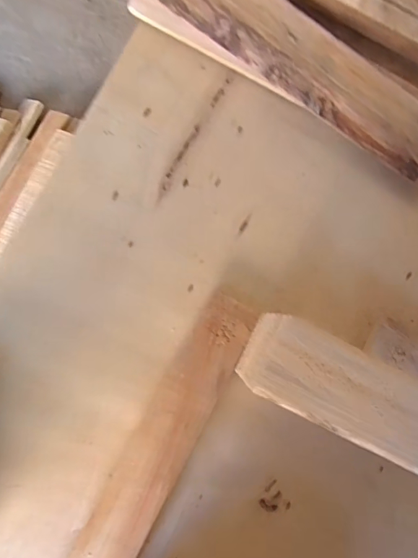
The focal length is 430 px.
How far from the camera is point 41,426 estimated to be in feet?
1.255

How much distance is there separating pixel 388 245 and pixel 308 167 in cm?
11.3

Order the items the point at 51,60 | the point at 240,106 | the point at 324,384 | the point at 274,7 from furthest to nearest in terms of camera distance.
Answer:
the point at 51,60 → the point at 240,106 → the point at 274,7 → the point at 324,384

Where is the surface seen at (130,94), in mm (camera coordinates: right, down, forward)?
(-71, -171, 412)

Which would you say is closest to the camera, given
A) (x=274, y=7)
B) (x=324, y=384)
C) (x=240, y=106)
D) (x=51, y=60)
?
(x=324, y=384)

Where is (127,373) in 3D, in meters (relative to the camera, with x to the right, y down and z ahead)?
(-0.071, 0.085, 0.388)

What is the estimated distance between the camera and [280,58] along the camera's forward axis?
1.259ft

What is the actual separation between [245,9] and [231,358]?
304 mm

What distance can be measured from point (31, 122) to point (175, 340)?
2.511 ft

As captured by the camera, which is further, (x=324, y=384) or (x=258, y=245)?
(x=258, y=245)

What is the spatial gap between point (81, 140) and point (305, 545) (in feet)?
1.429

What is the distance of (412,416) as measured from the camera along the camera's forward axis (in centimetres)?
29.2

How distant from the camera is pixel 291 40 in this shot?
1.239 ft

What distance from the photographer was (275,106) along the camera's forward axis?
418 mm

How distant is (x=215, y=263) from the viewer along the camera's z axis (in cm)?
40.7

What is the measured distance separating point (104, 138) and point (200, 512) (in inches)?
13.94

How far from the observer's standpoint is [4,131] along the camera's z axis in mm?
950

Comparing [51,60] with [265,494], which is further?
[51,60]

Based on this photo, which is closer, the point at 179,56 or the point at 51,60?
the point at 179,56

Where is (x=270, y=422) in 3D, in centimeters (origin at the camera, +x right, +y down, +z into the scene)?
(6.0, 13.7, 39.8)

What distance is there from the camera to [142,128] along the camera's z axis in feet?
1.344

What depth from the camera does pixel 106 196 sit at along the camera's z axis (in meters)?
0.400

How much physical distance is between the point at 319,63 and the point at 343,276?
19.5 centimetres
